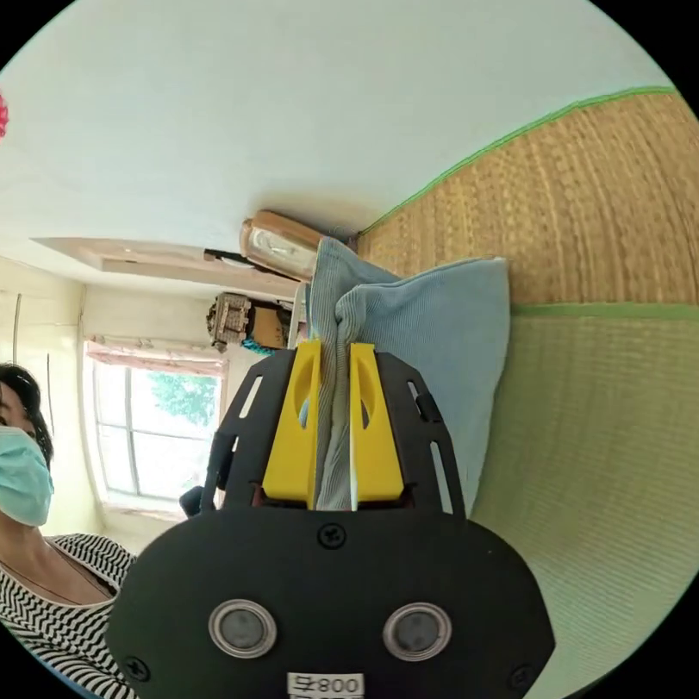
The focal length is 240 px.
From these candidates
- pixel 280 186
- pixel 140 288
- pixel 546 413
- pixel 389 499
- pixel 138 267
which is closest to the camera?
pixel 389 499

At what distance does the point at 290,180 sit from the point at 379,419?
1.811 feet

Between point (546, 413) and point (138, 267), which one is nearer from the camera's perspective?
point (546, 413)

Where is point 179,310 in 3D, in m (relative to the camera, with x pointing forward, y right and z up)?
(2.487, -2.080, 0.480)

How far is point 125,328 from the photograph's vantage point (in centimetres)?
221.4

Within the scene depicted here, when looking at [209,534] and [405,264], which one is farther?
[405,264]

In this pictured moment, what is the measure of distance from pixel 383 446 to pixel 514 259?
1.287 feet

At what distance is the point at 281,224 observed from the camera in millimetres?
627

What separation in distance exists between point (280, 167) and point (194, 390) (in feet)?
10.57

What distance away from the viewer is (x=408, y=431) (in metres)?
0.08

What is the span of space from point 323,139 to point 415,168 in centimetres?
17.5

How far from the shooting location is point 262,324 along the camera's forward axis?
234.6 cm

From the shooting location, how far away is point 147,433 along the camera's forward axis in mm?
2582

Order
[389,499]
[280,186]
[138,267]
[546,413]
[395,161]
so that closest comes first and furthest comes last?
[389,499] → [546,413] → [395,161] → [280,186] → [138,267]

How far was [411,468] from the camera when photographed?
65 mm

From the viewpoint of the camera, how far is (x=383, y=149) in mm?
329

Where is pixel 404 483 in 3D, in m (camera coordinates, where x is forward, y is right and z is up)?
(0.061, 0.016, -0.038)

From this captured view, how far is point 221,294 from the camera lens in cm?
209.3

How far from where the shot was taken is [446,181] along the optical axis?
416 millimetres

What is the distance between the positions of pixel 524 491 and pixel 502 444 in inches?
3.05

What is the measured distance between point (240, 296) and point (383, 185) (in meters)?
2.01

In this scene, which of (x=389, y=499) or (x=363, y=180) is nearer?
(x=389, y=499)

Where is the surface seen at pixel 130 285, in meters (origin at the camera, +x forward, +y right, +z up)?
(2.036, -2.548, 0.753)
